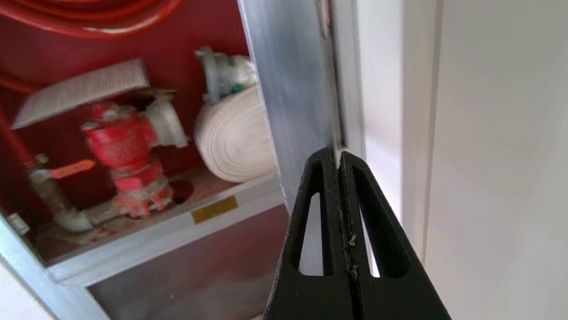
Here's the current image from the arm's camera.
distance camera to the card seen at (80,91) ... 614 mm
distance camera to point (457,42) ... 528 mm
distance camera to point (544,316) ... 575 mm
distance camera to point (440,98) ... 600 mm
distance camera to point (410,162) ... 718 mm
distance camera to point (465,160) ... 602 mm
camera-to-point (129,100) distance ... 717 mm
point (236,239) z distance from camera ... 833 mm
